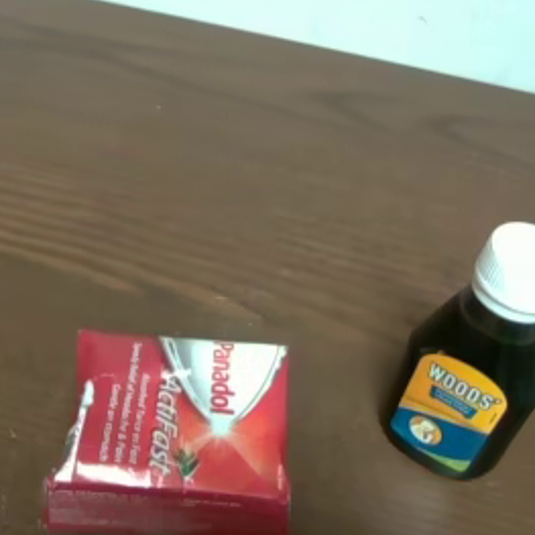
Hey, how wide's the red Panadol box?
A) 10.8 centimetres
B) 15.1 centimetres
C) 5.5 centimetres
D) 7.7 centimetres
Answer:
D
